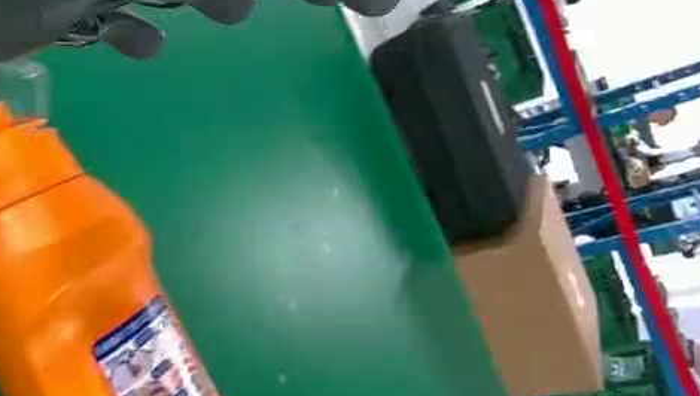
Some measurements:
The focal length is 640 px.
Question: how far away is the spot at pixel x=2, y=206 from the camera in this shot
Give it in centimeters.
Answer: About 22 cm.

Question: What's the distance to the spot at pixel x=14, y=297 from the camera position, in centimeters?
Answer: 22 cm from the camera.

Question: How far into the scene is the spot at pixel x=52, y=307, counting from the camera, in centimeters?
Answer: It's 22 cm away.

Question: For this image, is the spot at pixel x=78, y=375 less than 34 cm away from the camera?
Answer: Yes.

